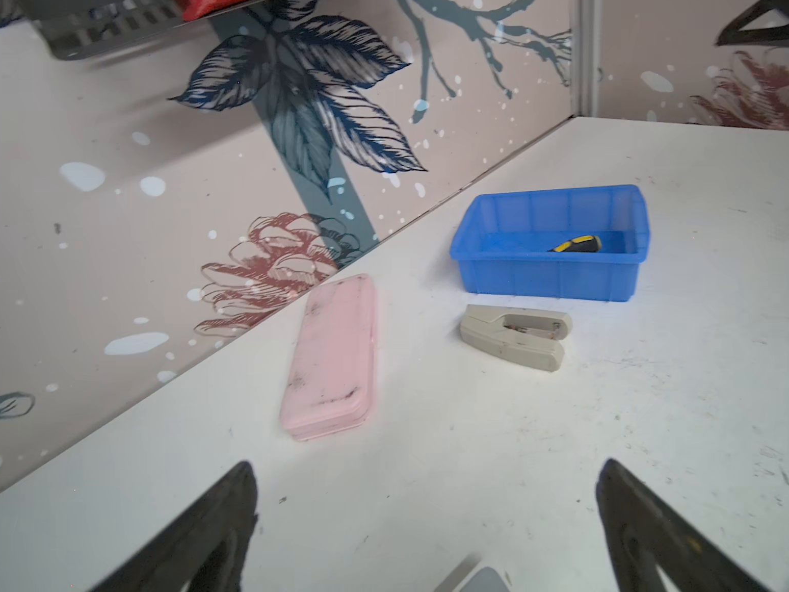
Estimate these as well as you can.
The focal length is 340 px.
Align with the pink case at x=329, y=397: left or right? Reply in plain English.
In the photo, the pink case at x=329, y=397 is found to the left of the gripper.
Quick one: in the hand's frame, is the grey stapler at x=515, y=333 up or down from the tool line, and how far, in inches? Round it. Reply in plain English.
For the arm to point straight at the grey stapler at x=515, y=333, its up/down shift in the gripper's own frame is 4 in down.
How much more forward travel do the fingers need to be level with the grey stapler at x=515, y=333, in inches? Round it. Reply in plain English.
The approach depth from the fingertips to the grey stapler at x=515, y=333 is about 8 in.
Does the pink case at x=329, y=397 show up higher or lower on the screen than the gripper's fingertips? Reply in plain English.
The pink case at x=329, y=397 is higher in the photo.
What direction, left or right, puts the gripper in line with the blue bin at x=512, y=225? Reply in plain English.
To center on the blue bin at x=512, y=225, the arm must translate right.
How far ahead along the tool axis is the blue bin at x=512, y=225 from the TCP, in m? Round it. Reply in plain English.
Measured along the approach axis, the fingertips are short of the blue bin at x=512, y=225 by 0.40 m.
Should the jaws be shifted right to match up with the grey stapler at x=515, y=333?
yes
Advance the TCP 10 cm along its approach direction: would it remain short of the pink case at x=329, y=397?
yes
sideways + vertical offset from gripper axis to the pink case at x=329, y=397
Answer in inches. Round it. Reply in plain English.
The sideways and vertical offset from the gripper's axis to the pink case at x=329, y=397 is 3 in left and 6 in down.
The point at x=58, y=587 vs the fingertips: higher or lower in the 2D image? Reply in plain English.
In the 2D image, the point at x=58, y=587 appears lower than the fingertips.
